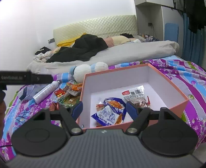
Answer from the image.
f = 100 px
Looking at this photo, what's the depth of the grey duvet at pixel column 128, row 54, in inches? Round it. 30
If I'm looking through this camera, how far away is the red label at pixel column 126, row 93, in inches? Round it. 16
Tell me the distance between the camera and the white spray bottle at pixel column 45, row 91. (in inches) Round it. 21
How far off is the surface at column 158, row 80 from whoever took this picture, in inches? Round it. 15
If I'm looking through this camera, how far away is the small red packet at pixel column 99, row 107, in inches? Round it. 16
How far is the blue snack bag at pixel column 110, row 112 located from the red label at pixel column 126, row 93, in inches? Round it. 5
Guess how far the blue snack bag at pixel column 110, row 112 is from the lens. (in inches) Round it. 13
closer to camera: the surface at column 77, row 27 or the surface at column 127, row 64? surface at column 127, row 64
